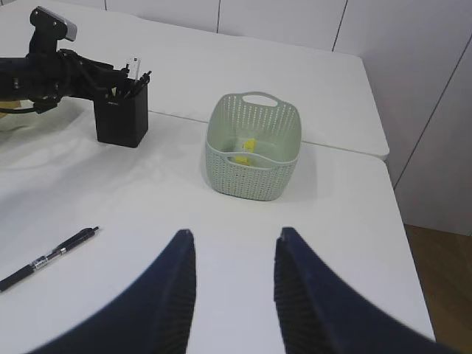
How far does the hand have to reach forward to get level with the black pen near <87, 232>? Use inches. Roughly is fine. 13 in
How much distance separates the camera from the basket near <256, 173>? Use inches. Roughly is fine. 22 in
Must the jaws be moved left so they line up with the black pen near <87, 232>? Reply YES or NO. YES
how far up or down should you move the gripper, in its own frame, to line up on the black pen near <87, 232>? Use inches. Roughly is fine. down: 9 in
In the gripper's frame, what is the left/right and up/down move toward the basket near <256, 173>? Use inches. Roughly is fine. right: 2 in / down: 7 in
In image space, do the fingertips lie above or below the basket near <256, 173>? below
